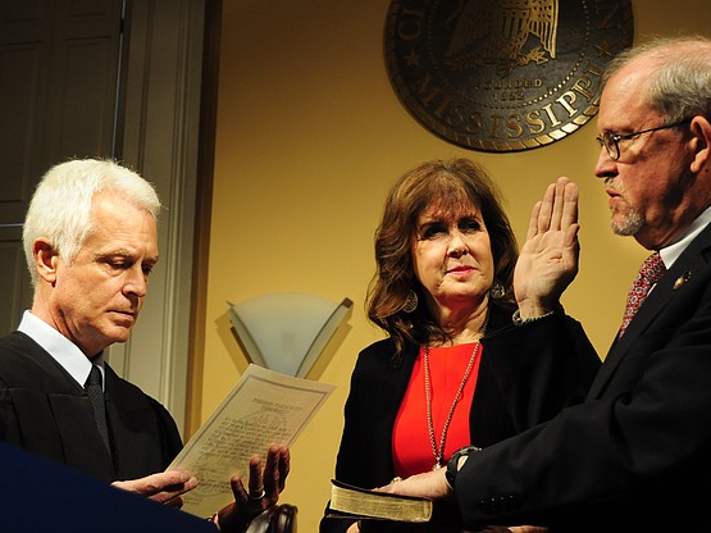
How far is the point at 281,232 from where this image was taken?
14.1ft

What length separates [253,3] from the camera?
453 centimetres

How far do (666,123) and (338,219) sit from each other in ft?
7.88

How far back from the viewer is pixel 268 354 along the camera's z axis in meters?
4.15

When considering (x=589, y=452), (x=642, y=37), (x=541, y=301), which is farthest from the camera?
(x=642, y=37)

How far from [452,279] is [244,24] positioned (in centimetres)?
223

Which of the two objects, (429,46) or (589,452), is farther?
(429,46)

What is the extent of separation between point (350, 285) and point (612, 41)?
54.5 inches

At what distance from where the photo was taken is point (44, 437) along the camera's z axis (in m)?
2.19

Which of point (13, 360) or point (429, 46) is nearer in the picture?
point (13, 360)

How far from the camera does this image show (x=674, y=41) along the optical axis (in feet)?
6.76

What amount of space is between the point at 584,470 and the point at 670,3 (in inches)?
116

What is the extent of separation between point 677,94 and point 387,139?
7.81 ft

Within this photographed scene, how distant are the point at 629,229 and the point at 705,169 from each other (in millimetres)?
172

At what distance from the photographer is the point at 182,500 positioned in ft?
7.51

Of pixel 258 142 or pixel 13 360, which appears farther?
pixel 258 142

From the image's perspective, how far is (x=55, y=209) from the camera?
2.40m

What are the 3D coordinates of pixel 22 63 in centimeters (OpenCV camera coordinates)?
(-149, -91, 484)

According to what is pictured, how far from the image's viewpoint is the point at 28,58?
483cm

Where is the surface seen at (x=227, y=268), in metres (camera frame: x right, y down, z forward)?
(-0.52, 0.01, 4.33)

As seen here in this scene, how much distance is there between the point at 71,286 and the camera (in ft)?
7.69

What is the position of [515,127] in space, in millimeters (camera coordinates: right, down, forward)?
(622, -540, 4147)

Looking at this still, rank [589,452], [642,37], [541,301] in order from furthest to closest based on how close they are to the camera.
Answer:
1. [642,37]
2. [541,301]
3. [589,452]
